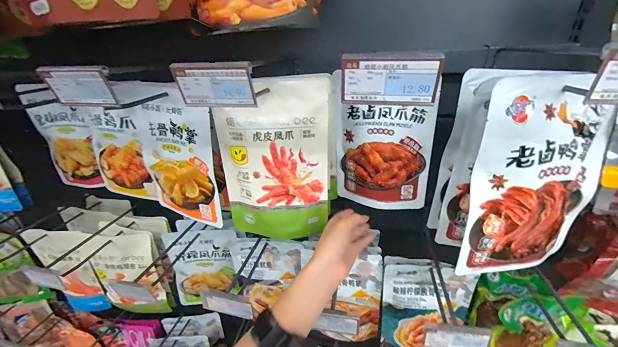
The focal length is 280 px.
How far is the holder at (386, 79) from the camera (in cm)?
23.7
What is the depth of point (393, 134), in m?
0.459
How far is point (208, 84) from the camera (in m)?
0.263
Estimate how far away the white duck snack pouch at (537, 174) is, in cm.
33.8
